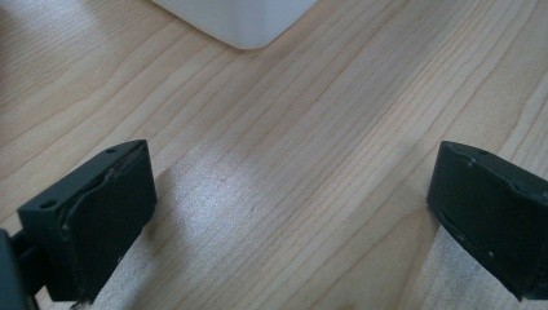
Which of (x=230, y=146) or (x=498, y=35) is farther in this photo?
(x=498, y=35)

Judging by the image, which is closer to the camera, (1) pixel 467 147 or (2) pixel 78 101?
(1) pixel 467 147

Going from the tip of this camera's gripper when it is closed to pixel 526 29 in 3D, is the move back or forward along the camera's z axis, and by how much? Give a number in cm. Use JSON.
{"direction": "forward", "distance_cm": 2.0}

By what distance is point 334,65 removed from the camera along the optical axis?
12.2 centimetres

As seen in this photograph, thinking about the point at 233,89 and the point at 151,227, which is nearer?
the point at 151,227

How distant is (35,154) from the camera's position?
4.05 inches

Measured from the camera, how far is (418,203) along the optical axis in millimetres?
99

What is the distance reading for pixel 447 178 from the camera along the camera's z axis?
0.229ft

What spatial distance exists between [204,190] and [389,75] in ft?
0.296

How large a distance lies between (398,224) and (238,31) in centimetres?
9.2

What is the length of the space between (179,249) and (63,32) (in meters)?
0.112

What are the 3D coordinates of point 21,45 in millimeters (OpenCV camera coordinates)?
(-110, -48, 122)

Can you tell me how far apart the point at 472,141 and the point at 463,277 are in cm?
5.1

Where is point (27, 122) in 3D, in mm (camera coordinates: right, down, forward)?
(-96, -13, 108)

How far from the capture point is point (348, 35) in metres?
0.129

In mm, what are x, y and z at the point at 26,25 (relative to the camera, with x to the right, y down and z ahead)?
(-112, -59, 126)

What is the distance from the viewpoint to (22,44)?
0.400 ft

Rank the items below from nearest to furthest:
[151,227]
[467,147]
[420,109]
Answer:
[467,147] → [151,227] → [420,109]

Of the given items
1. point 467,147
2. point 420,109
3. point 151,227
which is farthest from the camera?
point 420,109

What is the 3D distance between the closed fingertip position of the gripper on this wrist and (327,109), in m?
0.024

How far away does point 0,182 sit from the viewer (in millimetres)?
99

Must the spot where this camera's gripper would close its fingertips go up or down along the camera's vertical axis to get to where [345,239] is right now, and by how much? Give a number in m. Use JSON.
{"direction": "down", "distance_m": 0.026}

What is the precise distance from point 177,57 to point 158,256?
3.21 inches

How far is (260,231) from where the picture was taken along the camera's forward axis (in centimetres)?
9.5

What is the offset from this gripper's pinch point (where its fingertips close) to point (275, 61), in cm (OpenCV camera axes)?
(-0.9, -4.3, 1.0)

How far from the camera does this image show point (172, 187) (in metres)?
0.099

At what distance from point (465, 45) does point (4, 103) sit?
198 mm
